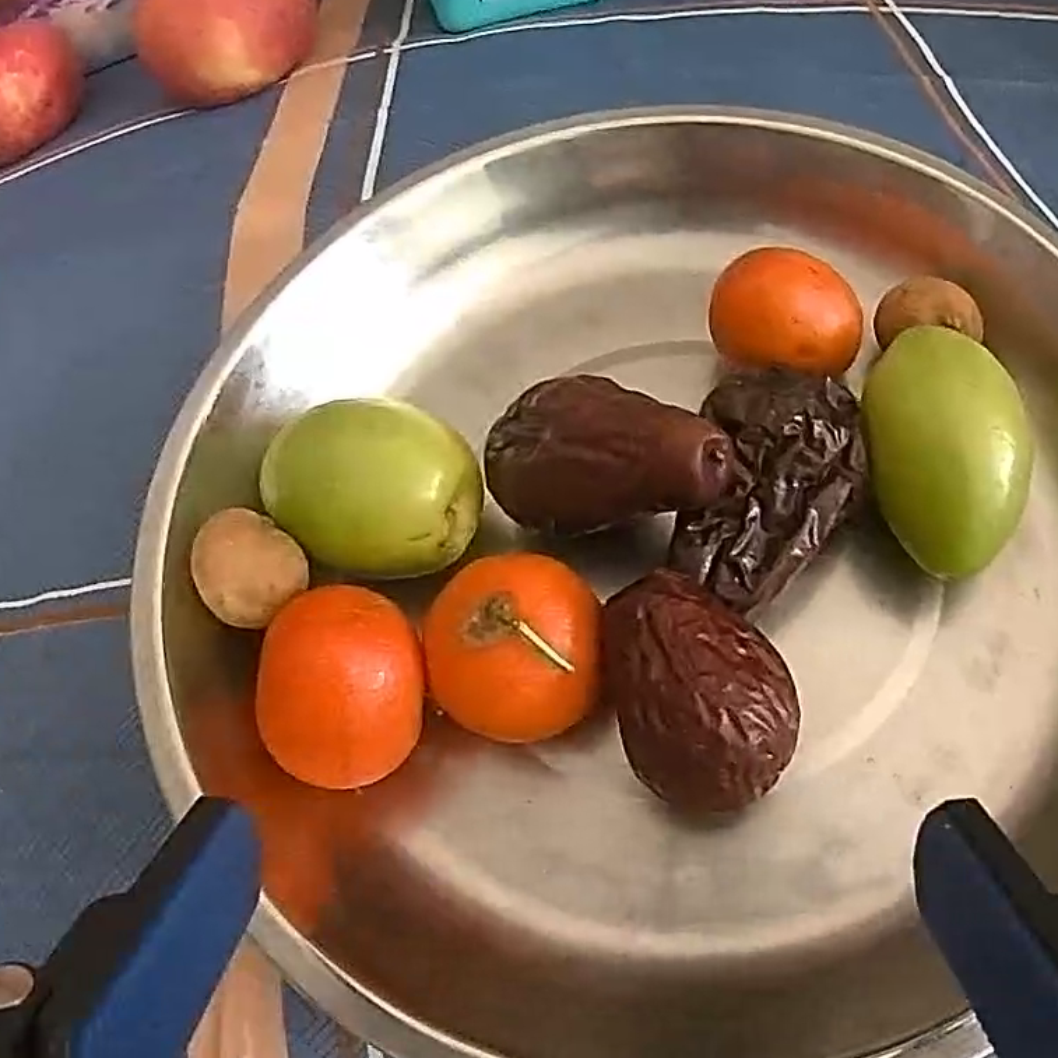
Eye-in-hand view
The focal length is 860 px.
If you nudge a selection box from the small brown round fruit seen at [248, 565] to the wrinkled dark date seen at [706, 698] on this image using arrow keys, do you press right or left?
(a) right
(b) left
(a) right

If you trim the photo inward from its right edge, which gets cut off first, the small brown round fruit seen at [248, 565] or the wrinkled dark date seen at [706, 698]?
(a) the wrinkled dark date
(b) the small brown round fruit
(a) the wrinkled dark date

